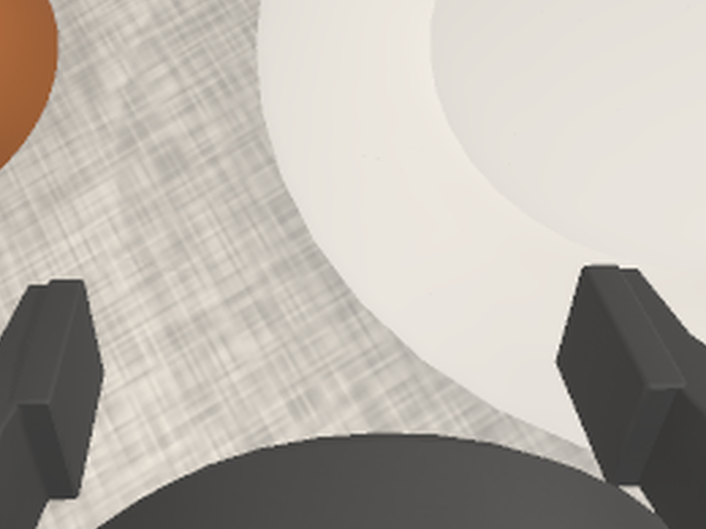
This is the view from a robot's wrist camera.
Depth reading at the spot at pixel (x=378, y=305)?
Approximately 17.3 centimeters
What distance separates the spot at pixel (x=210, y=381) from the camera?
Approximately 18.7 centimeters
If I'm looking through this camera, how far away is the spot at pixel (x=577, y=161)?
Approximately 19.1 centimeters
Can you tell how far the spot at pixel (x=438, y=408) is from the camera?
Approximately 18.4 centimeters
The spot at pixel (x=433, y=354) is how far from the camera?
Approximately 17.1 centimeters
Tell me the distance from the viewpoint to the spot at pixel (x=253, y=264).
Approximately 19.2 centimeters
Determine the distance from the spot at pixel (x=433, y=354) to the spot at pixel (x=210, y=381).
Approximately 5.5 centimeters
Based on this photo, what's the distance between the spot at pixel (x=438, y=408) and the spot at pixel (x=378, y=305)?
Approximately 3.0 centimeters
